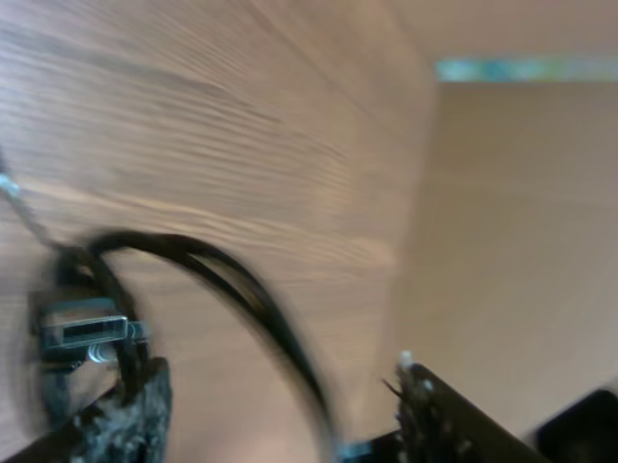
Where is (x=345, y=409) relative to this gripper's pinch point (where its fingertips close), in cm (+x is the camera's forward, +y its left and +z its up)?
(72.6, -7.6, -31.5)

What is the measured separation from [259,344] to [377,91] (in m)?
0.434

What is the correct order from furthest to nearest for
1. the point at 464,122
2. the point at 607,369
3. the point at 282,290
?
the point at 464,122, the point at 607,369, the point at 282,290

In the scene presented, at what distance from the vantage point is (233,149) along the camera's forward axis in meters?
0.437

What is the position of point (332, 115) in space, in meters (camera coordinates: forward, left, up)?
(0.584, -0.032, 0.162)

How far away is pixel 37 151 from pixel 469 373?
80.6 cm

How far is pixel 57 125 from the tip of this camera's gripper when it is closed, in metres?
0.281

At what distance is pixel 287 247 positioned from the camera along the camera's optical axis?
0.553 metres

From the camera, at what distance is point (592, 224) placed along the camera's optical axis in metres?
0.744

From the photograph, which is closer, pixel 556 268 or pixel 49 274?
pixel 49 274

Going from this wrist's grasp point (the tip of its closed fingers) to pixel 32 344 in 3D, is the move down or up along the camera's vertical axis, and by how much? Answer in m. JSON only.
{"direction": "down", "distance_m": 0.050}

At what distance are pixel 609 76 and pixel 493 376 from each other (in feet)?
1.892

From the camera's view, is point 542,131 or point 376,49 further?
point 542,131

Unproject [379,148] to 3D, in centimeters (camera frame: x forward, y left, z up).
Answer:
(72.3, -11.9, 14.2)

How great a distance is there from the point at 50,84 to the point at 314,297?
451mm

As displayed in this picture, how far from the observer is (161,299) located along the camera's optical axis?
39.3 centimetres

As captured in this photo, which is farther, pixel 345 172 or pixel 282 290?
pixel 345 172

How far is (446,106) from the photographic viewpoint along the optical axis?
0.910 m

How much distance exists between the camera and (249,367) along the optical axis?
53.2 centimetres

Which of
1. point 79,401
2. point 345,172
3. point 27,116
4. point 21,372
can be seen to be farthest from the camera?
point 345,172

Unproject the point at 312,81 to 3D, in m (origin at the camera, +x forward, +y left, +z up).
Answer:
(0.529, -0.003, 0.189)

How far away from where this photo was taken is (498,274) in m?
0.815

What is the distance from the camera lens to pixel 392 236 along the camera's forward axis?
33.40 inches

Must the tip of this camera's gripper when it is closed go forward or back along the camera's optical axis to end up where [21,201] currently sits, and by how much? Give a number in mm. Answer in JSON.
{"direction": "forward", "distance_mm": 181}

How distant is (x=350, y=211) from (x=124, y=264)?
1.322ft

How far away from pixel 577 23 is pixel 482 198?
0.328 metres

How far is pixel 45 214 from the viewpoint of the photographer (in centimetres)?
29.1
